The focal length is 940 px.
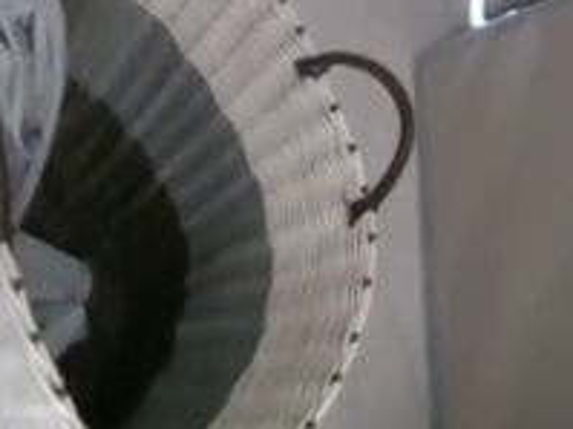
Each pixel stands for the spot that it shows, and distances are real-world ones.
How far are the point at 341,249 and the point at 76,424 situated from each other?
0.894ft

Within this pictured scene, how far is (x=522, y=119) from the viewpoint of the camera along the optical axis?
4.621ft

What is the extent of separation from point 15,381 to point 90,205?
46.1 centimetres

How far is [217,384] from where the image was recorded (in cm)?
85.7

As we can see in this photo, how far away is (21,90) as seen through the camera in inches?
23.75

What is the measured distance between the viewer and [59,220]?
110.6cm

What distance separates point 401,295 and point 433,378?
0.413 feet

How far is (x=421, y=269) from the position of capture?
4.774 ft

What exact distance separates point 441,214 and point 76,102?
65.7 cm

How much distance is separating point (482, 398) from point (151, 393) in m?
0.57

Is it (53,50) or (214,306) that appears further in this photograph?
(214,306)

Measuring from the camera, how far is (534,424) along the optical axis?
4.158 feet

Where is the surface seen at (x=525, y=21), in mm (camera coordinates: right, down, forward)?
(378, -307, 1468)

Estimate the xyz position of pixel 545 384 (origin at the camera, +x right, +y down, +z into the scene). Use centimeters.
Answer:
(33.8, 21.8, 126.6)

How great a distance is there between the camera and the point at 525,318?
1311mm

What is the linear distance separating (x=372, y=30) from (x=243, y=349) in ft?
2.80

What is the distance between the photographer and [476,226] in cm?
141.3

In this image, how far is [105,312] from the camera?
1.07 meters

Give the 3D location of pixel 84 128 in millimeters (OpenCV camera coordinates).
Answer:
(-226, -98, 1045)
